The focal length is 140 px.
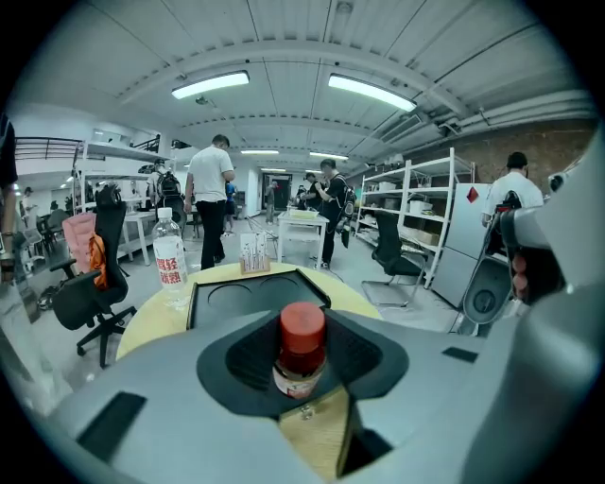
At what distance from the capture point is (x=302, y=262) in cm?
228.5

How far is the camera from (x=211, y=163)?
1.269 metres

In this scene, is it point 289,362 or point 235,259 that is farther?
point 235,259

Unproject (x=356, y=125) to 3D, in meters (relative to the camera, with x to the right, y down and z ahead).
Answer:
(1.244, -2.660, 2.601)

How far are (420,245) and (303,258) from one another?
1867 mm

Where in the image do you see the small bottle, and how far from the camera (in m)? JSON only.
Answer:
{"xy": [301, 351], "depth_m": 0.083}

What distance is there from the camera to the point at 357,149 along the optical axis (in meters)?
3.786

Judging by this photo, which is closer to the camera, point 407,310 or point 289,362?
point 289,362

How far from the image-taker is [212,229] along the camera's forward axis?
1478mm

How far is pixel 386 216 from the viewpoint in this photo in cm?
124.9

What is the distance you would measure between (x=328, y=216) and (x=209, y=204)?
149.7cm

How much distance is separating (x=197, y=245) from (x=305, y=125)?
3.490 m

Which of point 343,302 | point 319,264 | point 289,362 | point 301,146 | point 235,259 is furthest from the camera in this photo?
point 301,146

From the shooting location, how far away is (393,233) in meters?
1.199

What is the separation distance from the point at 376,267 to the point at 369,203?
96.01 inches

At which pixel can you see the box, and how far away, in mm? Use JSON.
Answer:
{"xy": [248, 296], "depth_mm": 254}

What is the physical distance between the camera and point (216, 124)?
256.7 cm

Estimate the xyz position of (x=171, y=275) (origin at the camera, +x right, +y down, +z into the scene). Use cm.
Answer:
(-27.7, 7.3, 23.5)

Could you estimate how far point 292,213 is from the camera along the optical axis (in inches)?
66.50
